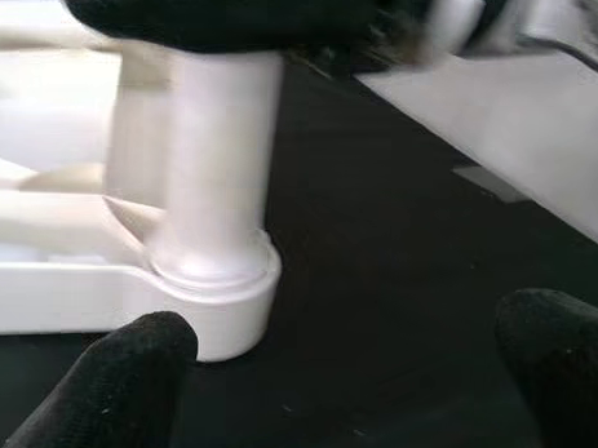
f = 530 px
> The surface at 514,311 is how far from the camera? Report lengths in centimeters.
9.2cm
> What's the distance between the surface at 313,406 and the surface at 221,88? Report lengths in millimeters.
130mm
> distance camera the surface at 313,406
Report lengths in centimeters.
21.9cm
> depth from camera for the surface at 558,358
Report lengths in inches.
3.0in
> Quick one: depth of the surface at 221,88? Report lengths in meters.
0.178m
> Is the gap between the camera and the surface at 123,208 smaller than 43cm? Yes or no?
yes
